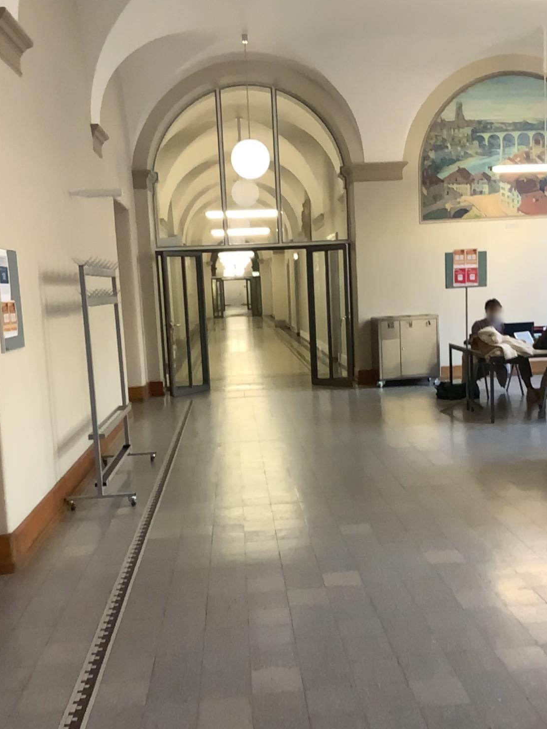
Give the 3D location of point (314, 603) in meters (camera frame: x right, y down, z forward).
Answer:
(0.20, 1.14, 3.76)

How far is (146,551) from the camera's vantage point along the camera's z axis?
462 centimetres

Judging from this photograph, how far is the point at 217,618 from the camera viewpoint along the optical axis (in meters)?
3.66

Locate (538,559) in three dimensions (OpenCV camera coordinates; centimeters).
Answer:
(141, 103, 417)

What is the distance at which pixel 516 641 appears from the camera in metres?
3.26

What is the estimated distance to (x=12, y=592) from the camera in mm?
4116

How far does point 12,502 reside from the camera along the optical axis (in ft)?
15.7

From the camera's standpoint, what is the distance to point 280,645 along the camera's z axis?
132 inches

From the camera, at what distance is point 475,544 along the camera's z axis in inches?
175

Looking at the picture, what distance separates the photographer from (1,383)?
4628mm

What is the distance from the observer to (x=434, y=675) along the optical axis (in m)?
3.03

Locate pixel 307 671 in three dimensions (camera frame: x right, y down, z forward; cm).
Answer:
(13, 121, 312)
